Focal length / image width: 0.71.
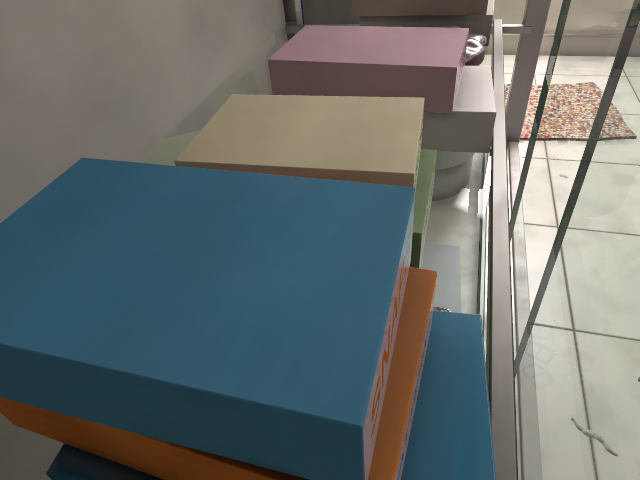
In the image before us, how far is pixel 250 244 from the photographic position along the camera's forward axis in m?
0.184

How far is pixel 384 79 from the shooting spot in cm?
44.7

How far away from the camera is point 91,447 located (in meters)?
0.210

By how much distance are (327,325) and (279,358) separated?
0.063ft

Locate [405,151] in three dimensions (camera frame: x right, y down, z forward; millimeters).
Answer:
(58, -60, 315)

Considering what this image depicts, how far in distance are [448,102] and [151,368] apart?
0.386 metres

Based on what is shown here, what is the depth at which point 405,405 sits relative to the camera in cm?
17.5

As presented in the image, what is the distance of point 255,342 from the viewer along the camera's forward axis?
0.482ft

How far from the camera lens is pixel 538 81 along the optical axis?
5.383ft

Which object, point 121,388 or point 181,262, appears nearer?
point 121,388

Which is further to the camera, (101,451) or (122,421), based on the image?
(101,451)

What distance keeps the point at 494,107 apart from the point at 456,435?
0.343 m

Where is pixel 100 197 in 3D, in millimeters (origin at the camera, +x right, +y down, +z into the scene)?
(-104, -20, 219)

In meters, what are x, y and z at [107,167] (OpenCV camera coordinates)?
(-0.111, -0.038, 0.240)

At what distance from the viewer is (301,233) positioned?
0.186 meters

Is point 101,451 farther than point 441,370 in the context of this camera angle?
No

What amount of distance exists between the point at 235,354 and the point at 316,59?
0.386 m

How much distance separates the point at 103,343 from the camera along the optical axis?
0.152 meters

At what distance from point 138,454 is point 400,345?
0.119 meters

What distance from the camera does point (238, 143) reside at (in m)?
0.342

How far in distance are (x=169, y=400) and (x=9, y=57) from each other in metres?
0.347

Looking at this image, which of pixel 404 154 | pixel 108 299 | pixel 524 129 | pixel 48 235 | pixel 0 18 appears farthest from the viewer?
pixel 524 129

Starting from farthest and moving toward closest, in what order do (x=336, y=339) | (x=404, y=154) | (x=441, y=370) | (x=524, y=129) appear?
1. (x=524, y=129)
2. (x=404, y=154)
3. (x=441, y=370)
4. (x=336, y=339)
